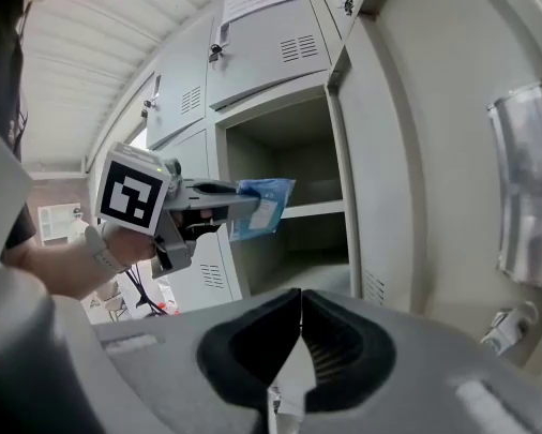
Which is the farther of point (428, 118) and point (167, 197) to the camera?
point (167, 197)

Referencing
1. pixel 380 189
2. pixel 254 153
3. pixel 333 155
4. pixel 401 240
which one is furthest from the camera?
pixel 333 155

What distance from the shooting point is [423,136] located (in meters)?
0.08

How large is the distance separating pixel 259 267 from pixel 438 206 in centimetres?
46.9

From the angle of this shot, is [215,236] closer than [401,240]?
No

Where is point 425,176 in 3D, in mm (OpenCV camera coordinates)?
(114, -30, 85)

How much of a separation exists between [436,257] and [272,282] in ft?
1.44

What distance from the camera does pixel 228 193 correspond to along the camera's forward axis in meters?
0.24

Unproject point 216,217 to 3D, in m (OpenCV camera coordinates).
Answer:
(-0.067, 0.000, 0.199)

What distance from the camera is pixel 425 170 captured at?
0.278 feet

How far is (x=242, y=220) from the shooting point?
0.25m

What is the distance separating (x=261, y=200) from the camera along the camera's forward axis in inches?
9.61

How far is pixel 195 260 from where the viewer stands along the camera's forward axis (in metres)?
0.42

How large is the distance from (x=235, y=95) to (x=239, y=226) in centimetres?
26.2

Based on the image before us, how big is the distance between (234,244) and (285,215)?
132 millimetres

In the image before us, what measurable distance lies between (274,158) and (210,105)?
15.72 inches

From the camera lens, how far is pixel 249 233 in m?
0.27

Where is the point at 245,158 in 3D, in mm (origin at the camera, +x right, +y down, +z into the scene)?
(-79, -177, 477)

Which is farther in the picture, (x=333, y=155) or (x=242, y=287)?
(x=333, y=155)

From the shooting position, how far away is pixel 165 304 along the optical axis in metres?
1.31

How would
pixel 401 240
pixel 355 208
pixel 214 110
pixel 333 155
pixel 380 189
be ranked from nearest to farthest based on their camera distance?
pixel 401 240, pixel 380 189, pixel 355 208, pixel 214 110, pixel 333 155

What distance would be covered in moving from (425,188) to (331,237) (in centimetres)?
58.9

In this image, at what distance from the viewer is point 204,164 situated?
35.6 centimetres
